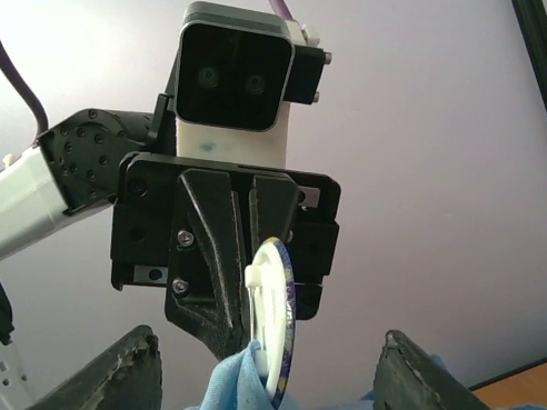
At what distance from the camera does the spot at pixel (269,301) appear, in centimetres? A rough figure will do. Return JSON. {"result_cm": 10}
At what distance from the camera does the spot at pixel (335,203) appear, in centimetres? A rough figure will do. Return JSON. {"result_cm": 21}
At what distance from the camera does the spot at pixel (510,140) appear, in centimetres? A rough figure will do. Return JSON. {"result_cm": 72}
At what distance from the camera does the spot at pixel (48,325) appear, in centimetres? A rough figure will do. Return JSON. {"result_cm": 66}
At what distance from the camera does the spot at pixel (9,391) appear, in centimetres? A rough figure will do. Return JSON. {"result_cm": 37}
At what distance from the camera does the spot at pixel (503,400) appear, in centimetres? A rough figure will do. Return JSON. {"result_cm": 61}
